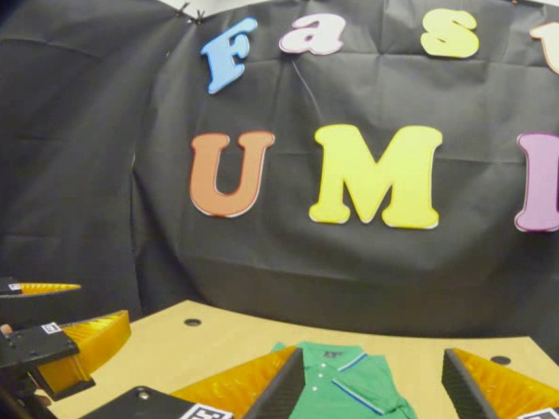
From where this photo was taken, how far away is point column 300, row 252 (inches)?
approximately 33.6 inches
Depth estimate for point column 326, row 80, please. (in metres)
approximately 0.855 metres
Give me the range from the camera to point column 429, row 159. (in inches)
approximately 28.4 inches
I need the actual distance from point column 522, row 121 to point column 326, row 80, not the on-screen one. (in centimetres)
approximately 61.5 centimetres
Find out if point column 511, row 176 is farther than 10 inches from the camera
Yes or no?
yes
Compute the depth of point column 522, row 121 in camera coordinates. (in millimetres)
approximately 607 millimetres
